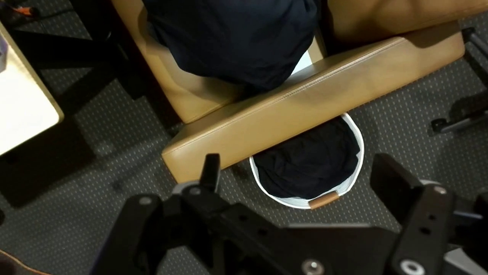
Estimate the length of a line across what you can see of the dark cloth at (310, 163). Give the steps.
Physical span ≈ 38.6 cm
Endpoints: (262, 186), (357, 142)
Apparent span = √((357 − 262)² + (186 − 142)²) = 105 px
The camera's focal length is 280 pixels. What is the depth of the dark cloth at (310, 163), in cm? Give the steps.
Depth = focal length × physical span ÷ apparent span = 280 × 38.6 ÷ 105 = 102.9 cm
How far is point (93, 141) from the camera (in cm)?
132.9
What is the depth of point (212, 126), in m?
0.62
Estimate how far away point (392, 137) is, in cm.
129.1
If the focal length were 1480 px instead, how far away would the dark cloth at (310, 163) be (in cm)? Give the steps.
Depth = focal length × physical span ÷ apparent span = 1480 × 38.6 ÷ 105 = 544.1 cm
